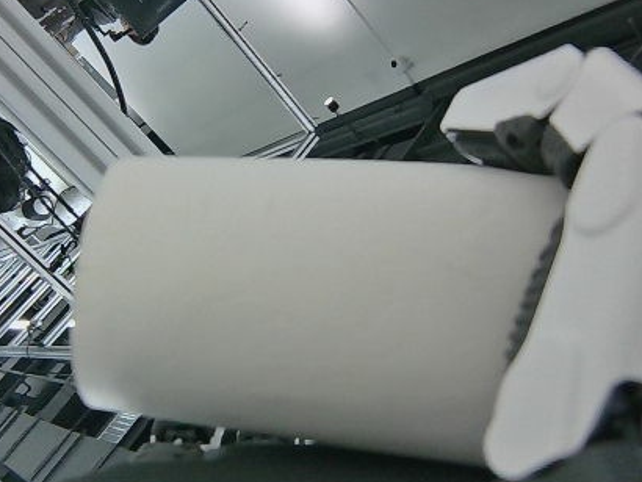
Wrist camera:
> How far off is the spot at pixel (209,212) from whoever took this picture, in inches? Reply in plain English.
The depth of the spot at pixel (209,212) is 4.5 inches.
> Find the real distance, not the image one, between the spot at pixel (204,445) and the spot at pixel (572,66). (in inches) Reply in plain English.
Going straight from the spot at pixel (204,445) to the spot at pixel (572,66) covers 3.4 inches.
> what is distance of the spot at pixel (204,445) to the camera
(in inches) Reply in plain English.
The spot at pixel (204,445) has a depth from the camera of 5.1 inches.
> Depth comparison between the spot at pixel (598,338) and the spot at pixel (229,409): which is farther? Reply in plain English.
For the spot at pixel (598,338) versus the spot at pixel (229,409), the deeper object is the spot at pixel (229,409).
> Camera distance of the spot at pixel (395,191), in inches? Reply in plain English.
Seen from the camera, the spot at pixel (395,191) lies at a depth of 4.4 inches.
